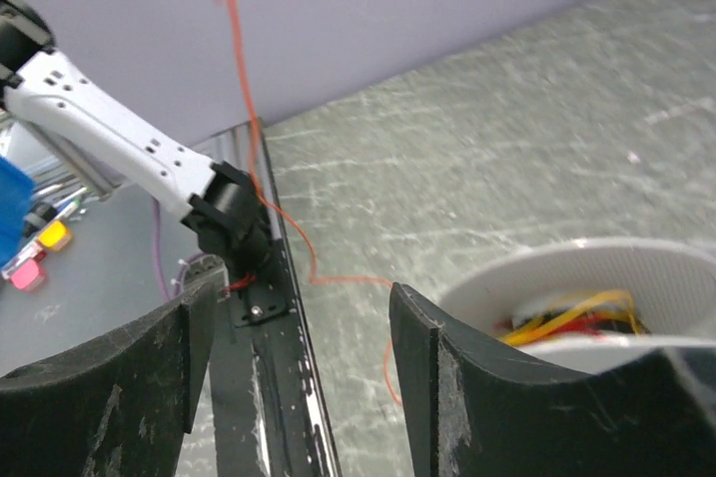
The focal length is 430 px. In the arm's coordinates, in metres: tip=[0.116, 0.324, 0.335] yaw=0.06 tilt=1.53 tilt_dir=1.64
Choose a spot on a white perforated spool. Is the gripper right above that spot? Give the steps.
White perforated spool: at (677, 281)
Where the gripper would land: (405, 467)
Offset right in the picture ≈ 0.202 m
Offset up in the picture ≈ 0.071 m
Picture right, in the arm's axes = (cos(yaw), sin(yaw)) = (cos(0.06), sin(0.06)) = (0.998, 0.060)
Picture up, in the arm's axes = (-sin(yaw), cos(yaw)) = (-0.060, 0.998)
Move = offset right × picture right + offset up × picture up = 0.202 × (0.998, 0.060) + 0.071 × (-0.060, 0.998) = (0.197, 0.083) m
New position = tip + move = (0.116, 0.324) + (0.197, 0.083) = (0.313, 0.407) m
Length of the move = √(0.197² + 0.083²) = 0.214 m
Lined up (within 0.02 m)? 0.214 ≥ 0.02, so no
